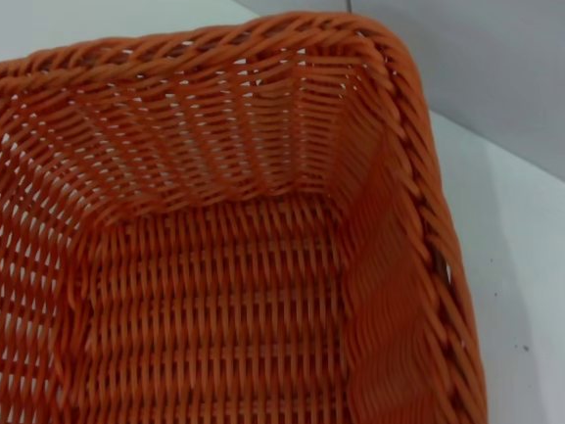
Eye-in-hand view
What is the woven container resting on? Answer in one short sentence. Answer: It is resting on a white surface.
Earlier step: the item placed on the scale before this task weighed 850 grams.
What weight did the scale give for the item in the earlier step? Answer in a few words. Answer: 850 grams
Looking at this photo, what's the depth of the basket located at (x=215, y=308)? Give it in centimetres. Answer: Maybe 27.7 centimeters.
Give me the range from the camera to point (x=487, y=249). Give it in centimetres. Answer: Maybe 28.0 centimeters.
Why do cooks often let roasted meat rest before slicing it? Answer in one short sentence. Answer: Resting helps the meat keep more of its juices when it is cut.
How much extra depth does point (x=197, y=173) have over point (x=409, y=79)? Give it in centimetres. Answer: About 7.9 centimeters.
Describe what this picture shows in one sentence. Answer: An empty orange-red woven basket sits on a white surface, seen from above.
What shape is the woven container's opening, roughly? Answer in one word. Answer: Rectangular
